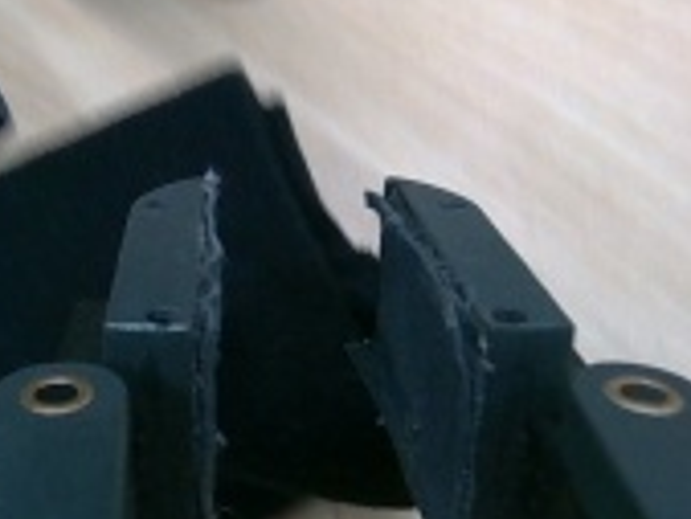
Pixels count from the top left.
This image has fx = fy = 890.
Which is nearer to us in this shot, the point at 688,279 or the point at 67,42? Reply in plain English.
Comparing how far the point at 688,279 and the point at 67,42 are from the camera, the nearer is the point at 688,279.

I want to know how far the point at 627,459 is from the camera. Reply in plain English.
The depth of the point at 627,459 is 6.4 centimetres.

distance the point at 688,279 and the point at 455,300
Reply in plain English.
The straight-line distance between the point at 688,279 and the point at 455,300 is 9.8 centimetres.

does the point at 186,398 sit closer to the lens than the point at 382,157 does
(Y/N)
Y

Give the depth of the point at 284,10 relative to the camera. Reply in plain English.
The point at 284,10 has a depth from the camera of 21.4 centimetres.

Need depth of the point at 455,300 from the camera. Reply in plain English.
The range from the camera to the point at 455,300 is 8.0 centimetres.

